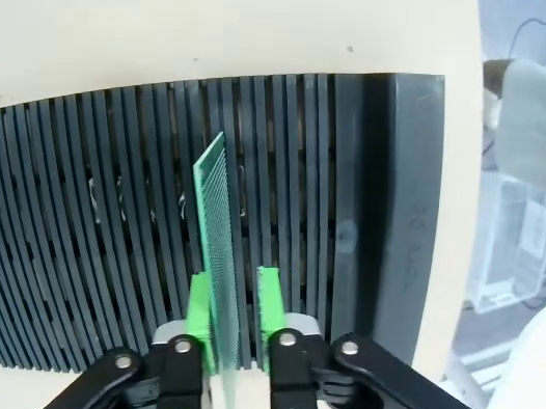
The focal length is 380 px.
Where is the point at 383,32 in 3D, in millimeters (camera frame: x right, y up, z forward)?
(65, 100, 197)

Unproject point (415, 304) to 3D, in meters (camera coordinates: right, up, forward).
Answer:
(0.083, -0.058, 0.202)

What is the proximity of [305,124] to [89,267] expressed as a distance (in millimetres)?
143

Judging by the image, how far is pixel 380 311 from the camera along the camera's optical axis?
20.1 cm

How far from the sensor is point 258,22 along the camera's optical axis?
0.19m

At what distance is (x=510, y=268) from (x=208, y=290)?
1.66 meters

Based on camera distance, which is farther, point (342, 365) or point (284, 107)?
point (284, 107)

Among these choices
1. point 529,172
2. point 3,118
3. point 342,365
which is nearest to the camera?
point 342,365

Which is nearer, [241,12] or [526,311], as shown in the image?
[241,12]

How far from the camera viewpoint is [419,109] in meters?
0.17

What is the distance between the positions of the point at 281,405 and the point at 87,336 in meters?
0.18

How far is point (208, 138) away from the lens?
185 mm

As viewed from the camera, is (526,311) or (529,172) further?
(526,311)

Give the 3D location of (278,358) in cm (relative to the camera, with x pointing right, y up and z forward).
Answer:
(0.2, -4.2, 9.7)

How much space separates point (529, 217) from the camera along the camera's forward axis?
4.353 feet

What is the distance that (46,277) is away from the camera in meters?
0.19

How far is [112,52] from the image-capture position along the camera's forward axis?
0.18 m

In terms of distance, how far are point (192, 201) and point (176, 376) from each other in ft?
0.37

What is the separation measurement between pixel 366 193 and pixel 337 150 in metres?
0.03

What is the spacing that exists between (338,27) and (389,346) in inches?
7.39

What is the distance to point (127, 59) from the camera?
18.3 cm

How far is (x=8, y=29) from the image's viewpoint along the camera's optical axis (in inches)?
6.48

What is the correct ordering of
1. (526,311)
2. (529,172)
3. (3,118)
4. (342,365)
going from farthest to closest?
1. (526,311)
2. (529,172)
3. (3,118)
4. (342,365)
